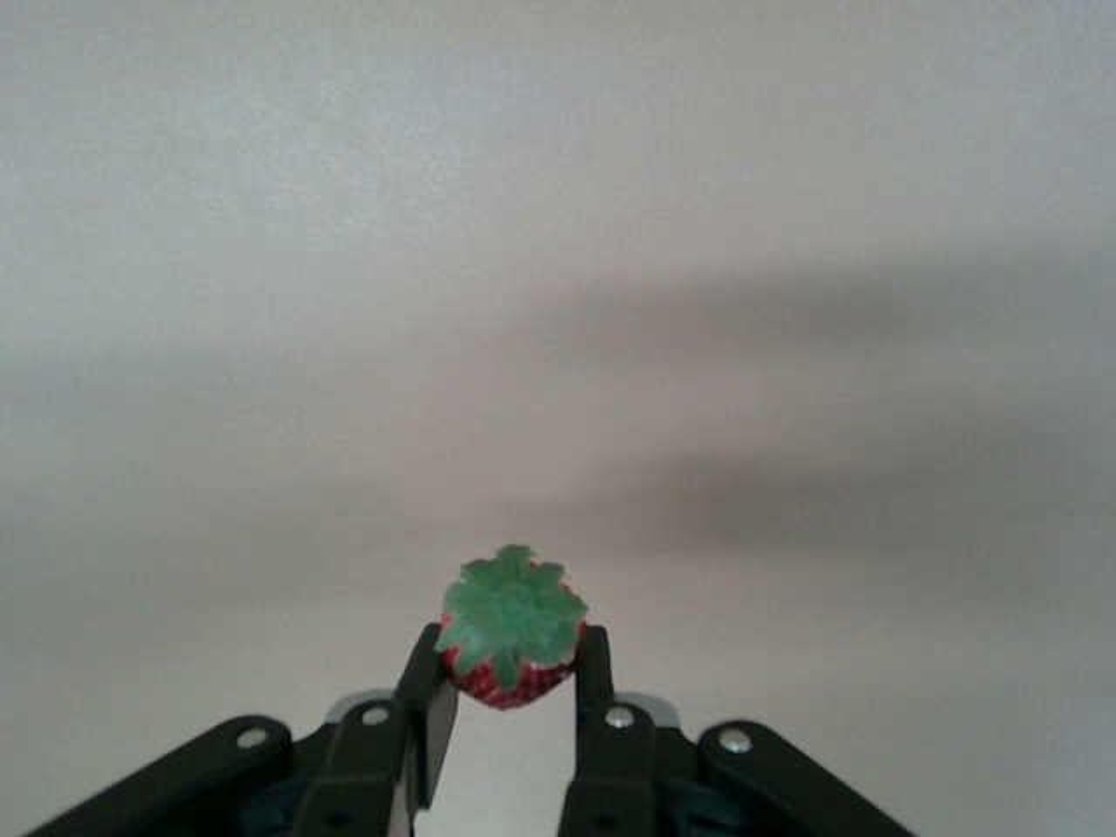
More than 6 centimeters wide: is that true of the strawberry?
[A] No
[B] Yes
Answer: [A]
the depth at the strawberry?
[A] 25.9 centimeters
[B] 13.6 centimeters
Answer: [B]
